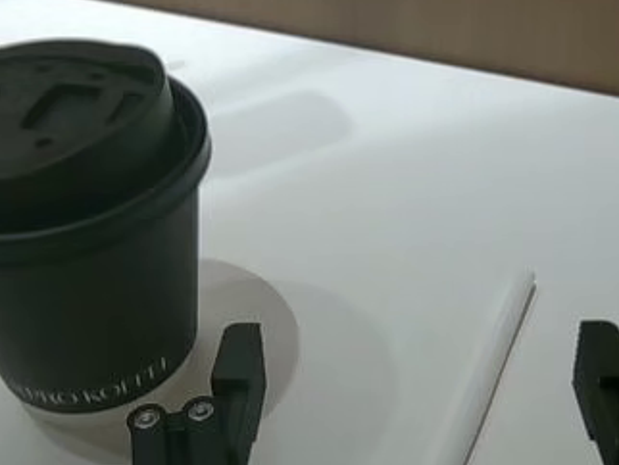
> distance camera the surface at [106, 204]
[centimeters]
about 19.8 cm
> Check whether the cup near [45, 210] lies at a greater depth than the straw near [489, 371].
no
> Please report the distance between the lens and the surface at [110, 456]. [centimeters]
about 25.2 cm
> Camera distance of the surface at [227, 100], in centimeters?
about 41.8 cm
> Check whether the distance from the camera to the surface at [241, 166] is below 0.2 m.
no
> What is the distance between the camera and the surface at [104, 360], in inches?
about 9.2 in
